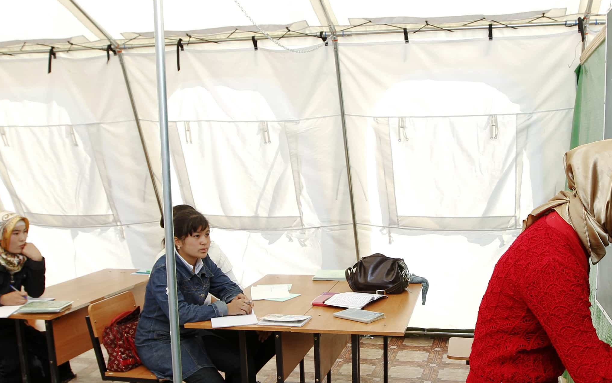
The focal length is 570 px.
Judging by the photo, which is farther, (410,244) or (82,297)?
(410,244)

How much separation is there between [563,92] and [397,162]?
1.32m

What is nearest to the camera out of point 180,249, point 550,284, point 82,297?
point 550,284

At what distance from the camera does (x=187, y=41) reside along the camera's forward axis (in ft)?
15.5

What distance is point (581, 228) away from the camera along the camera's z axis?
1.18 m

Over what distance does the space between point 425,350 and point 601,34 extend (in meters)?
2.87

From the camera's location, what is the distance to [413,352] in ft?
14.9

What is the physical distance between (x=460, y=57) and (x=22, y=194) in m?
4.05

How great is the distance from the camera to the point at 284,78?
15.0 ft

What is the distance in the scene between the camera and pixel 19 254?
12.6ft

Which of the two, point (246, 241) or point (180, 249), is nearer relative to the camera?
point (180, 249)

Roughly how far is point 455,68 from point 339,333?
2333mm

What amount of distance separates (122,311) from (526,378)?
278 cm

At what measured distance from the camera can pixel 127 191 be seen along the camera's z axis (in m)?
5.22

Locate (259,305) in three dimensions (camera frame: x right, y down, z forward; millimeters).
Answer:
(-256, 662, 3339)

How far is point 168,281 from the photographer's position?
4.71 feet

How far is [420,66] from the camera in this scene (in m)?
4.24

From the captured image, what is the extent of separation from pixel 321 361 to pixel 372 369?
1.32 meters

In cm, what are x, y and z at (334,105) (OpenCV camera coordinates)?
(24, -66, 452)

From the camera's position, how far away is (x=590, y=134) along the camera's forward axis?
3.08 metres

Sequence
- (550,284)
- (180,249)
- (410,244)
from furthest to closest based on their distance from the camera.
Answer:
(410,244)
(180,249)
(550,284)

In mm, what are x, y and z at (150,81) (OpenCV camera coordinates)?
(-1215, -867, 4903)

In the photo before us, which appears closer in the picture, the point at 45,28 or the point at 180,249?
the point at 180,249
